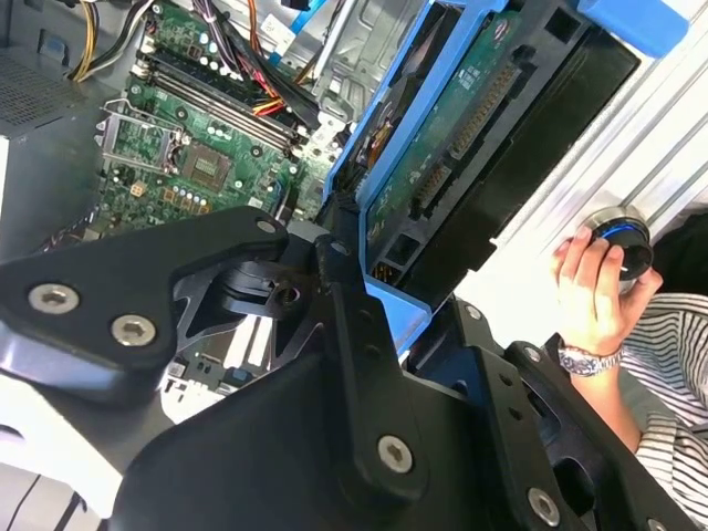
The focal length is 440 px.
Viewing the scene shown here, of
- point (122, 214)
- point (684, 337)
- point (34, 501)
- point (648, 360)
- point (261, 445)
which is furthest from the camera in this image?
point (34, 501)

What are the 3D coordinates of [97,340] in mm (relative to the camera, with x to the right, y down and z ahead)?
(-36, 11, 61)

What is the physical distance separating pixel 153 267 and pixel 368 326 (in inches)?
1.62

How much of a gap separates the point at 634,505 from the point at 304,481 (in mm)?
63

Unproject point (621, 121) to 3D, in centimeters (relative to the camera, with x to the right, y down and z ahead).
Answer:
(25.8, -13.7, 41.6)

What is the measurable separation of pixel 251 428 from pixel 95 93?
1.378 ft

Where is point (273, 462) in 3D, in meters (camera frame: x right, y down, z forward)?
(-0.011, 0.028, 0.061)

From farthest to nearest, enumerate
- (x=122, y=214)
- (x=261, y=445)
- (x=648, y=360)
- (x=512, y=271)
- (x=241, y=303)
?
(x=648, y=360) > (x=512, y=271) > (x=122, y=214) > (x=241, y=303) > (x=261, y=445)

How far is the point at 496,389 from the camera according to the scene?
0.286ft

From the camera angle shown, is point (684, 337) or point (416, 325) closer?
point (416, 325)

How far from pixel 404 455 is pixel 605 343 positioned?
1.658ft

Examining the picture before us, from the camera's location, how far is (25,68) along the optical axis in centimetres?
36.1

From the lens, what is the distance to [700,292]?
2.286ft

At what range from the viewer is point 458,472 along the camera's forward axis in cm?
7.3

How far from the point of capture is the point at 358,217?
0.485 ft

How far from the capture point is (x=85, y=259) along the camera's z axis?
7.2cm

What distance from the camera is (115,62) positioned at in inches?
15.40

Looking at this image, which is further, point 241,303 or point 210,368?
point 210,368

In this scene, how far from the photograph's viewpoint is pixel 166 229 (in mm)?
89

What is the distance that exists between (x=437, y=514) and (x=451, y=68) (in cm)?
11.1

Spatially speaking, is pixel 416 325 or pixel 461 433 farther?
pixel 416 325

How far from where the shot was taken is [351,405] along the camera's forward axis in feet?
0.218

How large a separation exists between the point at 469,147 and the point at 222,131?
35.0 cm
